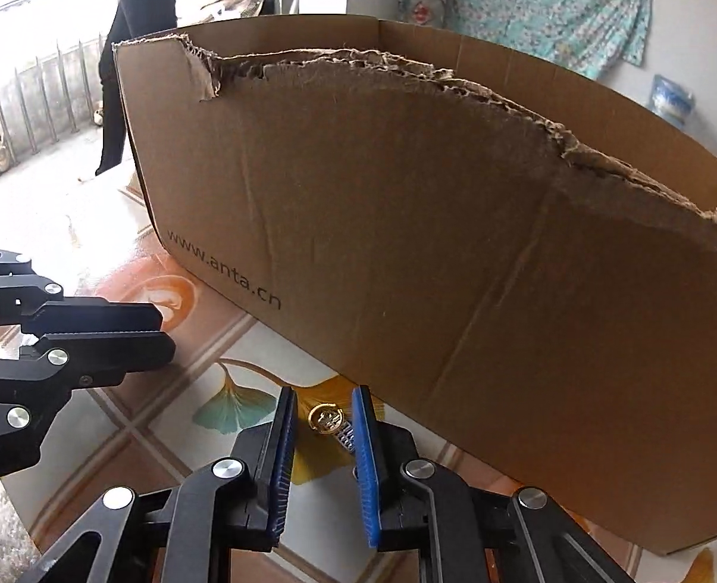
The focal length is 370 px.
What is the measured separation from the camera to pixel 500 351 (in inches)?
3.66

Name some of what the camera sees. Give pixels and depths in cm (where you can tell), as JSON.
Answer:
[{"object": "gold trinket", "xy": [326, 419], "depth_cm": 13.6}, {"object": "person", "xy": [141, 8]}]

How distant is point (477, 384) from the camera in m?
0.106

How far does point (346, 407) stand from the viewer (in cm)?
14.2

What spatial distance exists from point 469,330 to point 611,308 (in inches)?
1.56

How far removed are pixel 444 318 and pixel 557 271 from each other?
36 mm

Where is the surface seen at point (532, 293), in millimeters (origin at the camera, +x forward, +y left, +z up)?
(77, -40, 0)

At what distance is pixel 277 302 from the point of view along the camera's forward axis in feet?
0.476

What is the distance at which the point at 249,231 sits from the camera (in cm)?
12.8

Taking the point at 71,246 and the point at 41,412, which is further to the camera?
the point at 71,246

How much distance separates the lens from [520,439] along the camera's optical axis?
108 millimetres

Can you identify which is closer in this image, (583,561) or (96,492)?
(583,561)

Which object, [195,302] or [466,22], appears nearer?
[195,302]

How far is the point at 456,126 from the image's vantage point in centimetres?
6.4

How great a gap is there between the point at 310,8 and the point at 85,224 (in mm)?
1671

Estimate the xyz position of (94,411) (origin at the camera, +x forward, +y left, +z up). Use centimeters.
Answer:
(12.2, 11.2, -5.0)

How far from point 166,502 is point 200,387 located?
0.246ft

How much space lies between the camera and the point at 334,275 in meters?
0.115
